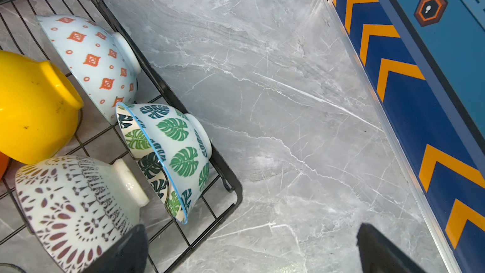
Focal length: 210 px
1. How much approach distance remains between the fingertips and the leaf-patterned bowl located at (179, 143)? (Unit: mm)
Around 84 millimetres to go.
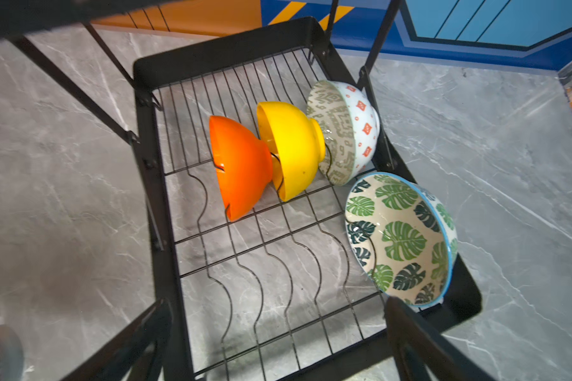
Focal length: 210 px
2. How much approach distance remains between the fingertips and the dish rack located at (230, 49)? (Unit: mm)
Around 331 millimetres to go.
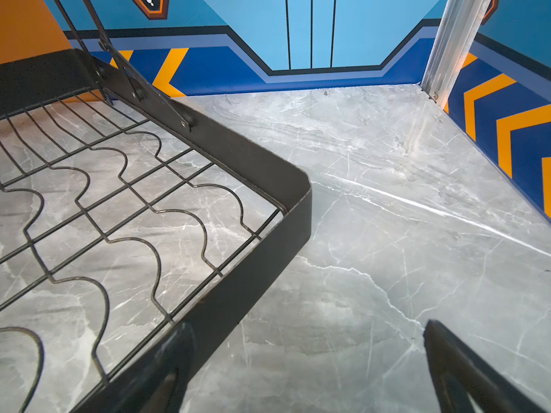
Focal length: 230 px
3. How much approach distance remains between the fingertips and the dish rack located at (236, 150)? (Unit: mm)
Around 127 millimetres to go.
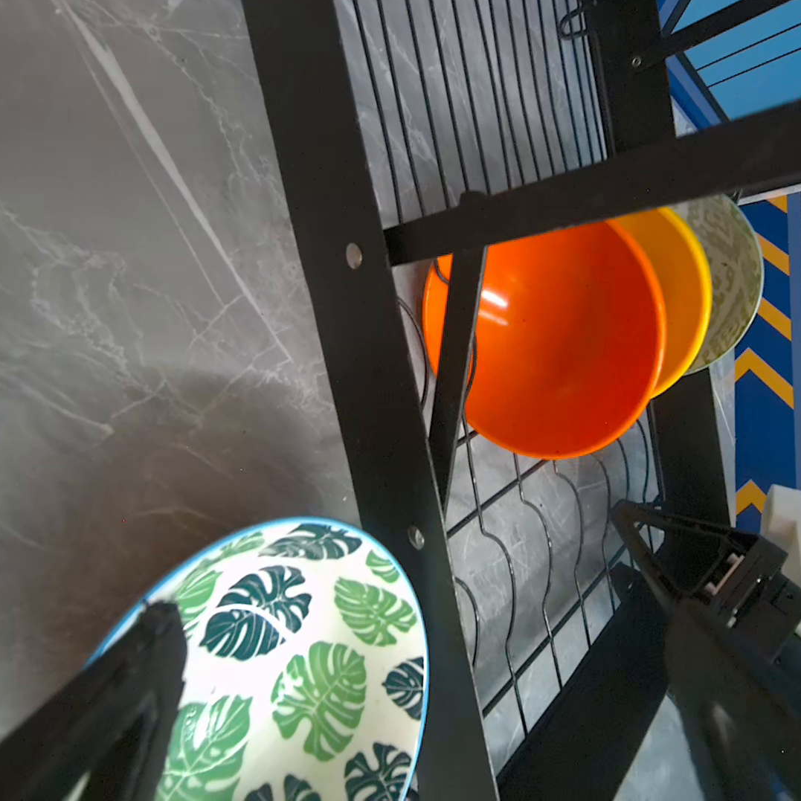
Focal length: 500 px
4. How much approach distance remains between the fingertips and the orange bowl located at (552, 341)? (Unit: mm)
Around 161 millimetres to go.
